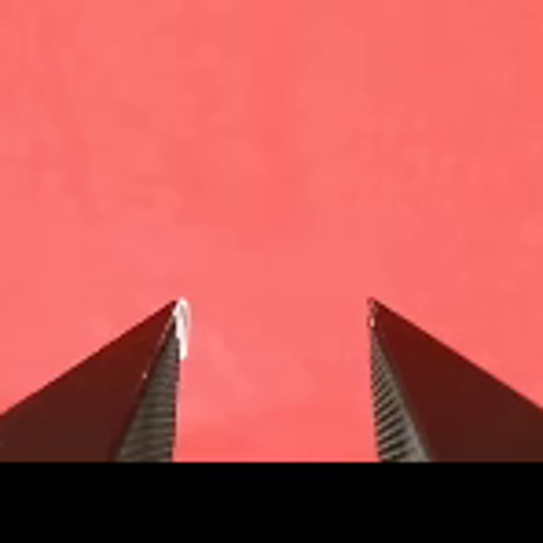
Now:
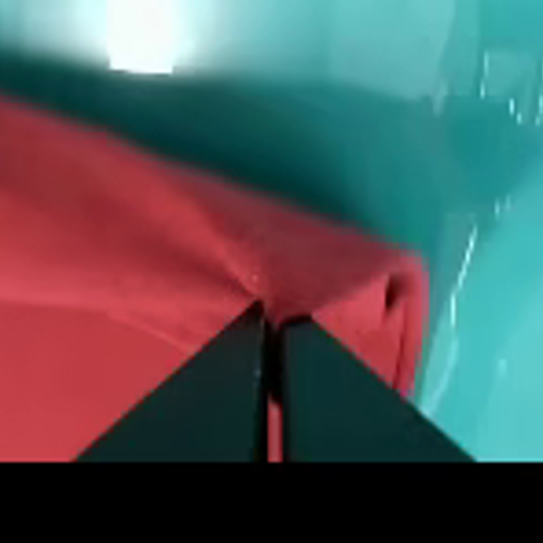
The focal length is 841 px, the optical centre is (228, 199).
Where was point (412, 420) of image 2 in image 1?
on the gripper
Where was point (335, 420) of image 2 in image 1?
on the gripper
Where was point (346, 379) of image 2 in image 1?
on the gripper
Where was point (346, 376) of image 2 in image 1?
on the gripper
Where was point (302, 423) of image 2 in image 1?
on the gripper
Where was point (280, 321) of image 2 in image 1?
on the gripper
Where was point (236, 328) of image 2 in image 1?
on the gripper
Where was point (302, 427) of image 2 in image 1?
on the gripper
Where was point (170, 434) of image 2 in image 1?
on the gripper
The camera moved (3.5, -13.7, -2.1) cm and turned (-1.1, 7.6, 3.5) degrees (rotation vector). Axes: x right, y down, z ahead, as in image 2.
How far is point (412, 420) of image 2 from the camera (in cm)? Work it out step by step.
Same point in image 1: it moves with the camera, so can't triangulate
Depth by eye ≈ 11.2 cm
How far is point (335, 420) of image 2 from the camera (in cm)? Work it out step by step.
Same point in image 1: it moves with the camera, so can't triangulate
Depth by eye ≈ 11.3 cm
